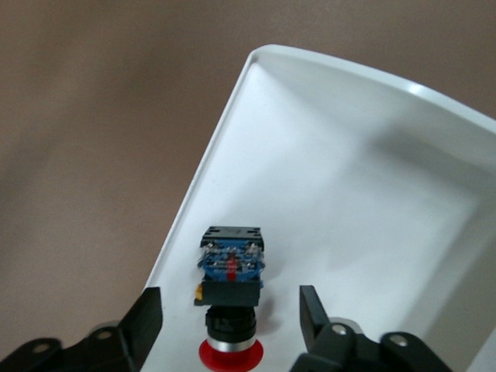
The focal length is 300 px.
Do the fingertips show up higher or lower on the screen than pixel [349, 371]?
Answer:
higher
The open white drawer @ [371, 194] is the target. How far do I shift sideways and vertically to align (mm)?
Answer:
88 millimeters to the right, then 52 millimeters up
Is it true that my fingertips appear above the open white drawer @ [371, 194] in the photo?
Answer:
no
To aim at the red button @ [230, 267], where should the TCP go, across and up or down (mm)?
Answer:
0 millimeters to the right, then 15 millimeters up
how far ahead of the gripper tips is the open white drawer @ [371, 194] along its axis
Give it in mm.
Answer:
31 millimeters
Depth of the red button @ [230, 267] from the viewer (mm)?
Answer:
166 millimeters
